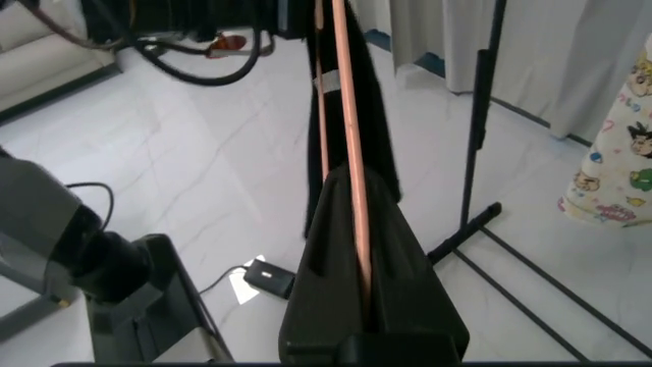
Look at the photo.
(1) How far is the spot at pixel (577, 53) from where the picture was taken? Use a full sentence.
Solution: The spot at pixel (577, 53) sits 1124mm from the camera.
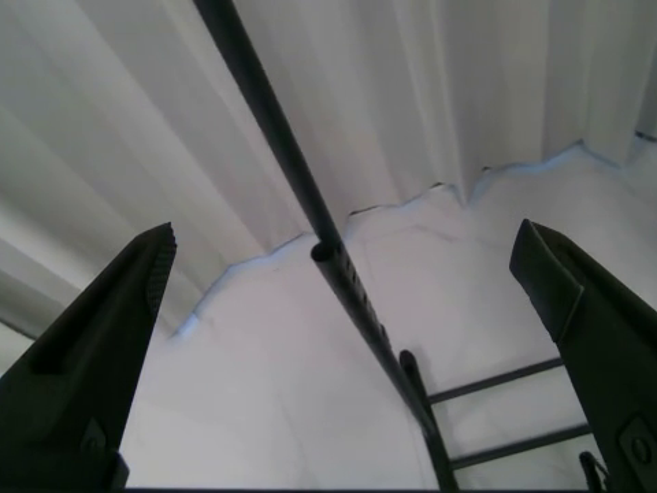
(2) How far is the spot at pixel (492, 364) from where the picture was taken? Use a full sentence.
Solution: The spot at pixel (492, 364) sits 1047mm from the camera.
